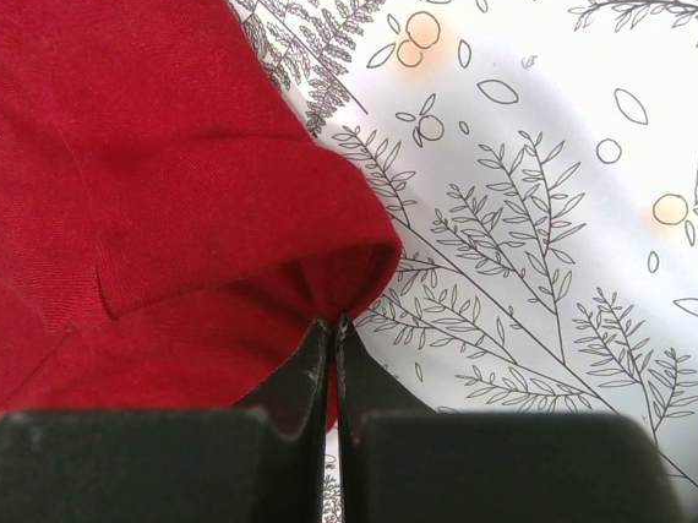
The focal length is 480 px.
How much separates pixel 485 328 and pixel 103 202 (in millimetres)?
117

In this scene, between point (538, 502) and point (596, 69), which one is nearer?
point (538, 502)

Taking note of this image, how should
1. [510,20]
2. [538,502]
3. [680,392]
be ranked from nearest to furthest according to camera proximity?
[538,502] < [510,20] < [680,392]

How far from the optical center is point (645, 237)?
0.421 ft

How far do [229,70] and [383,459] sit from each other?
0.390 feet

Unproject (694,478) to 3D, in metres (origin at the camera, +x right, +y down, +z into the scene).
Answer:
(0.107, 0.067, 0.149)

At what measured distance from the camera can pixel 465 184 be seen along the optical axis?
13.2cm

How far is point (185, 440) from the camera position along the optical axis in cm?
3.3

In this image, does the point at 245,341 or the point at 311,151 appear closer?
the point at 311,151

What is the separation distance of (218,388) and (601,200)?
0.421 feet

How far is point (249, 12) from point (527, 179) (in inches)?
3.41

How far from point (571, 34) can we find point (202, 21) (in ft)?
0.304

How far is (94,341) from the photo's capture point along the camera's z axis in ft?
0.530

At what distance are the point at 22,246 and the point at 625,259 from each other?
0.565 feet

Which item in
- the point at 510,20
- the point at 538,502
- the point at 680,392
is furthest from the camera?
the point at 680,392

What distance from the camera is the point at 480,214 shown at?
0.441 ft

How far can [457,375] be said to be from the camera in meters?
0.153

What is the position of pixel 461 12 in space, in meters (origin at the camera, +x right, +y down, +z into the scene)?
(0.028, -0.061, 0.119)

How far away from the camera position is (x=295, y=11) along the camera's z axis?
12.5 cm

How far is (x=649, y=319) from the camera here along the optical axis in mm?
135

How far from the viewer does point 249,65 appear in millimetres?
128

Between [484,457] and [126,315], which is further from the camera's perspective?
[126,315]

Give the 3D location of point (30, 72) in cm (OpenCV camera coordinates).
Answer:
(-9.1, -5.4, 13.4)
